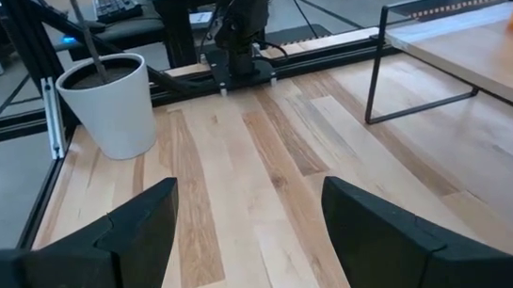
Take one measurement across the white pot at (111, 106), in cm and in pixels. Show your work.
Actual size ≈ 11.0 cm
Edges: (78, 115), (149, 99)
Apparent size = sqrt((149 - 78)^2 + (115 - 99)^2) = 73 px
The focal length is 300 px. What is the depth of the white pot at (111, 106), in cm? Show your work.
Distance from the camera = focal length * actual size / apparent size = 300 * 11.0 / 73 = 45.2 cm
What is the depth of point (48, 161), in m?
0.567
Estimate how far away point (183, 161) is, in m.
0.484
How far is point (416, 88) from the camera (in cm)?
55.2
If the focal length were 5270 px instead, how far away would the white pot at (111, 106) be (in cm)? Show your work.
Distance from the camera = focal length * actual size / apparent size = 5270 * 11.0 / 73 = 794.1 cm
